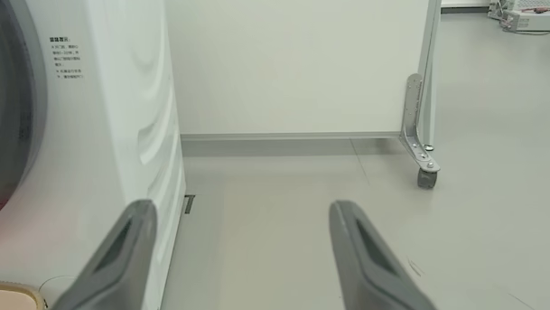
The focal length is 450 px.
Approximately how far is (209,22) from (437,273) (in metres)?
0.738

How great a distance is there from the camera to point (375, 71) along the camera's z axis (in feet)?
3.802

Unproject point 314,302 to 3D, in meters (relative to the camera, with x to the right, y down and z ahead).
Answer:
(0.065, 0.246, 0.731)

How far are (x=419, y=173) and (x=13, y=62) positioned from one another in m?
0.884

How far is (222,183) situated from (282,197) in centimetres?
16.6

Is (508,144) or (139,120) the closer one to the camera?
(139,120)

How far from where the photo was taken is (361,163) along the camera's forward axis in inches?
47.93

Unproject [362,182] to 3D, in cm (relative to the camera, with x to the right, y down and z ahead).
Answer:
(21.1, 6.8, 112.0)

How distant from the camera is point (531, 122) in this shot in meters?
1.444

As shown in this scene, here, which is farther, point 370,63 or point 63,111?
point 370,63

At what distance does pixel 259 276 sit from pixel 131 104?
1.277 feet

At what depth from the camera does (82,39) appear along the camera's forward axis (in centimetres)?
45.8

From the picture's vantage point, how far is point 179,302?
72.7 cm

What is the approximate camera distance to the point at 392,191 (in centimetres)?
107.5

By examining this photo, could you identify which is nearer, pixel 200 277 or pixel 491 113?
pixel 200 277

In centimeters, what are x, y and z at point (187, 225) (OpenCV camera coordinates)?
(-19.4, 15.3, 94.8)

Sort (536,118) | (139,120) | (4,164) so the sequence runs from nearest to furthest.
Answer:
(4,164) < (139,120) < (536,118)

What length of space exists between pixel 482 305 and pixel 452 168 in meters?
0.505

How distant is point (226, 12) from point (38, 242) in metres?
0.714

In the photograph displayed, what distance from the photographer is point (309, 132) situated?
1.208m

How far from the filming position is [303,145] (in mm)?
1326

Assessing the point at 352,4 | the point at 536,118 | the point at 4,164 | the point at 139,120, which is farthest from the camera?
the point at 536,118

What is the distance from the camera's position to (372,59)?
1.146 metres
